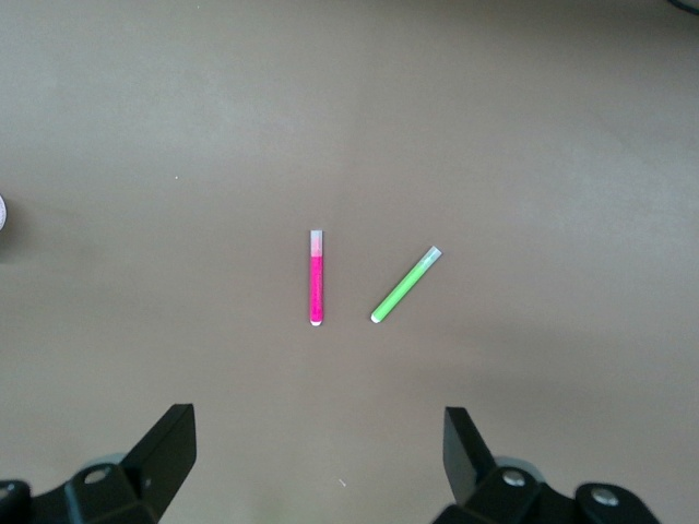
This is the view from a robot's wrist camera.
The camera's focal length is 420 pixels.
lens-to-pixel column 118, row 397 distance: 62.4 centimetres.
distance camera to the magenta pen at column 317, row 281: 58.0 centimetres.
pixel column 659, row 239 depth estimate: 56.6 centimetres.
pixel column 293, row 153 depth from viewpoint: 56.7 centimetres.
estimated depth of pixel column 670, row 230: 56.4 centimetres.
